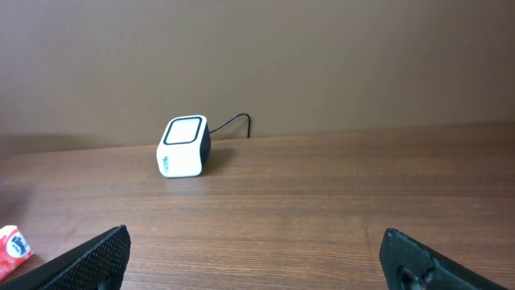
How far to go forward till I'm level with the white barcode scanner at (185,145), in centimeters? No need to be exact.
roughly 38 cm
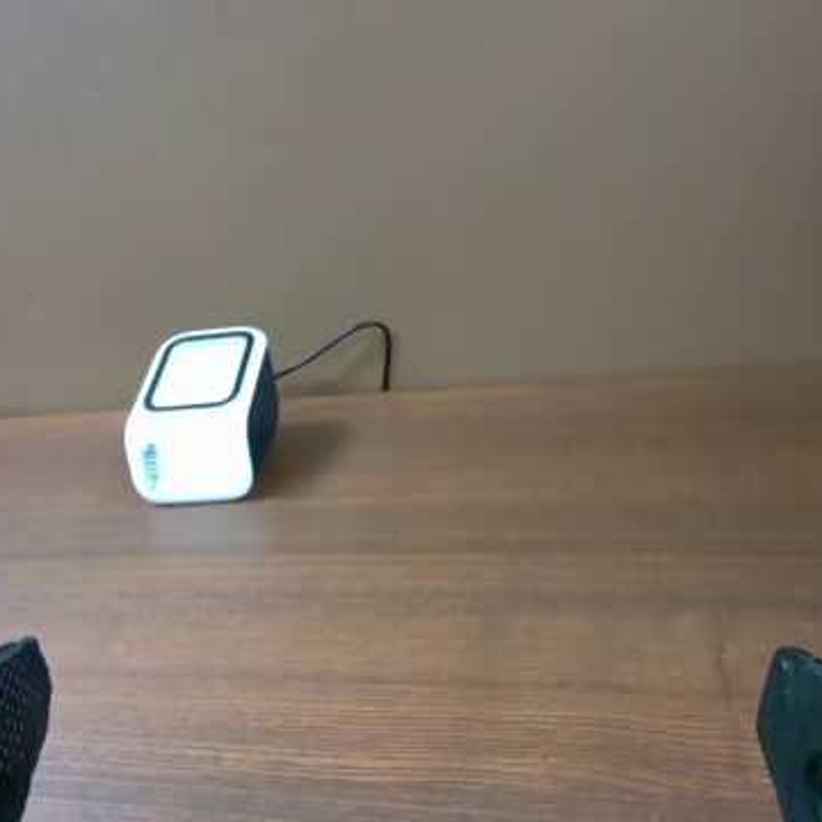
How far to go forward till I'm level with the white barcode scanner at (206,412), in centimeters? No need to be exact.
roughly 38 cm
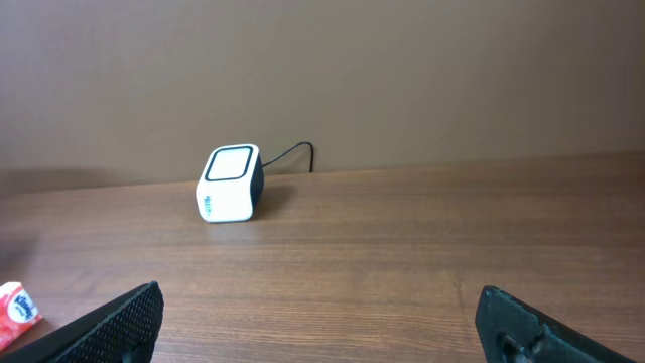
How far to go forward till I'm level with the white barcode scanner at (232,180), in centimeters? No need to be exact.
roughly 39 cm
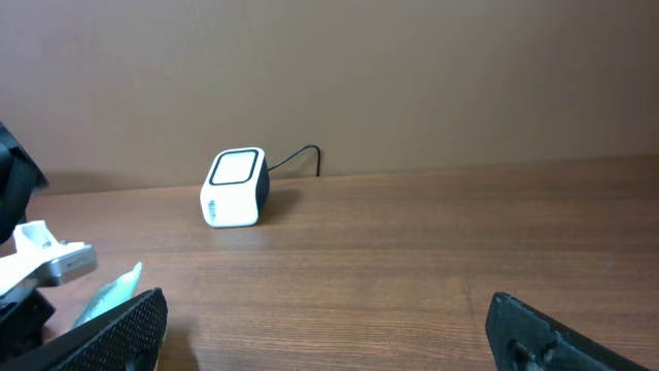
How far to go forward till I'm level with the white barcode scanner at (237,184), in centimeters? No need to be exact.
roughly 39 cm
